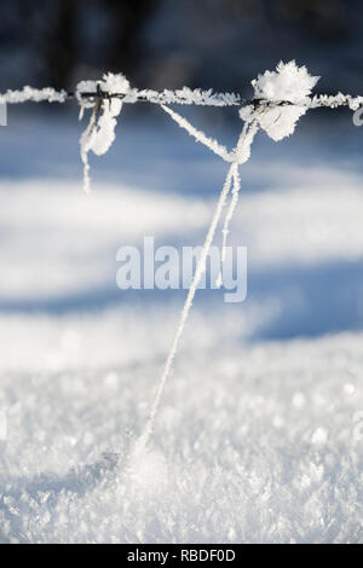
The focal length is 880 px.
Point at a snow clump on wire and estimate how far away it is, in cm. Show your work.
Location: (280, 93)
Edge pixels: (264, 129), (304, 65)
Apparent size = sqrt((304 - 264)^2 + (129 - 65)^2) = 75 px
True size ≈ 4.3 cm
Depth = focal length * true size / apparent size = 880 * 4.3 / 75 = 50.5 cm
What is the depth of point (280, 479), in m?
0.576
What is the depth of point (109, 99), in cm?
49.8
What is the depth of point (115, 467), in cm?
56.5
